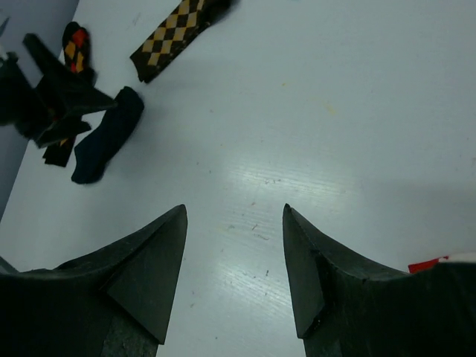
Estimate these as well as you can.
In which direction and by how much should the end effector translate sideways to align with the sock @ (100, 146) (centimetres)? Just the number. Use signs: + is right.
-24.4
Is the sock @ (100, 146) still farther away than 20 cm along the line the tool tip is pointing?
Yep.
